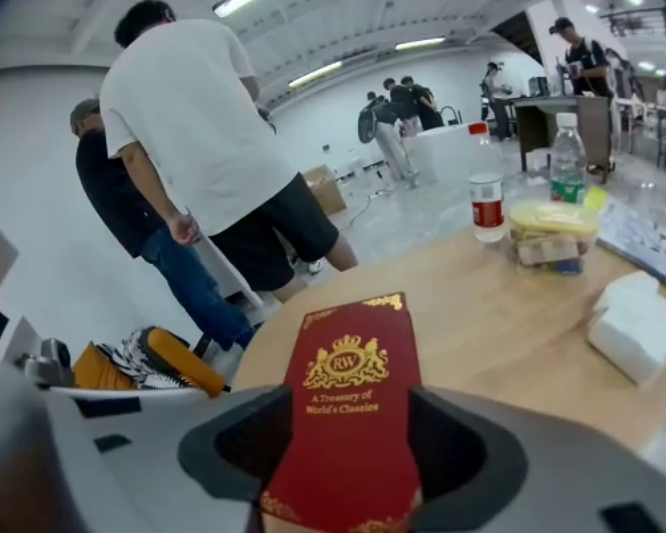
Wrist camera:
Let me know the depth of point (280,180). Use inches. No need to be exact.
about 24 in
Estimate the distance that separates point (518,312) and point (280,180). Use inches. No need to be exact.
about 26 in
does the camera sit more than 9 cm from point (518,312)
yep
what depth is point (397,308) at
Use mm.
about 250 mm
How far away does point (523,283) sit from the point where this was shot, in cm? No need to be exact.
about 23 cm
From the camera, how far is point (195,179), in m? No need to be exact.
about 0.48 m
